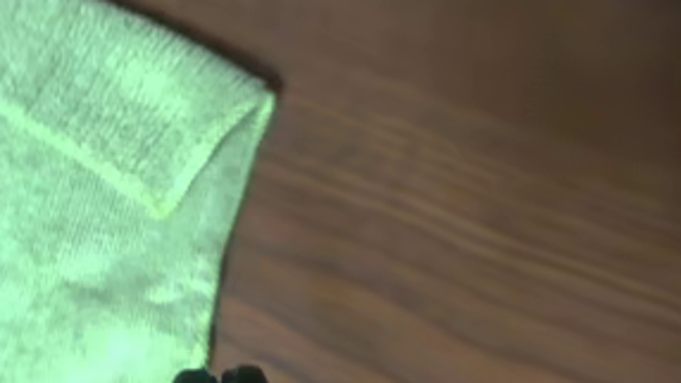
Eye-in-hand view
Looking at this photo, what's the depth of the surface at <408, 65>? (Unit: metres) Tell me briefly. That's 0.293 m.
Looking at this photo, what's the depth of the surface at <503, 181>? (Unit: metres) Tell me briefly. That's 0.296 m.
Looking at this photo, what's the depth of the surface at <489, 127>? (Unit: metres) Tell me briefly. That's 0.297 m.
Looking at this photo, what's the depth of the surface at <617, 105>? (Unit: metres) Tell me briefly. That's 0.306 m.
Looking at this photo, what's the depth of the surface at <229, 317>? (Unit: metres) Tell me briefly. That's 0.276 m.
